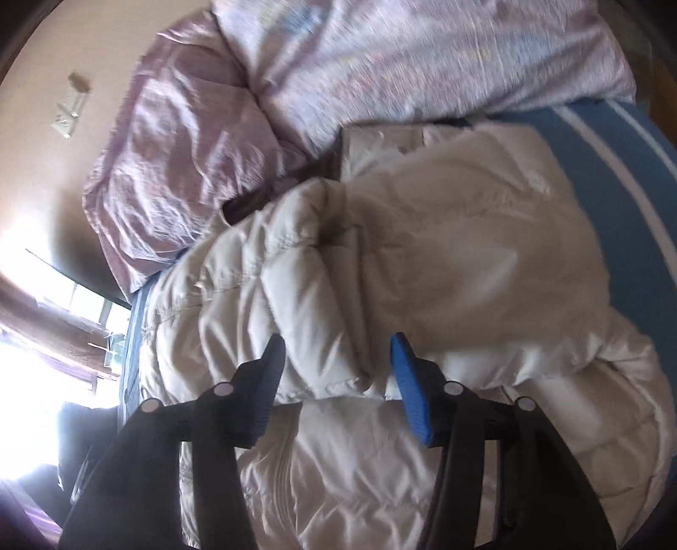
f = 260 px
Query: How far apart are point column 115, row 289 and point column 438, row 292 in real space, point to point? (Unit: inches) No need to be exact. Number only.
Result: 47
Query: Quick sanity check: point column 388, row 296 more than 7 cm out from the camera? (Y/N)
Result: Y
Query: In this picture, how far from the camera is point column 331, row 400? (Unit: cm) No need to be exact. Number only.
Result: 15
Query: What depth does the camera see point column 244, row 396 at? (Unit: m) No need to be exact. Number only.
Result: 0.07
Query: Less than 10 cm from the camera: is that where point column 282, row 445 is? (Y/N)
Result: N
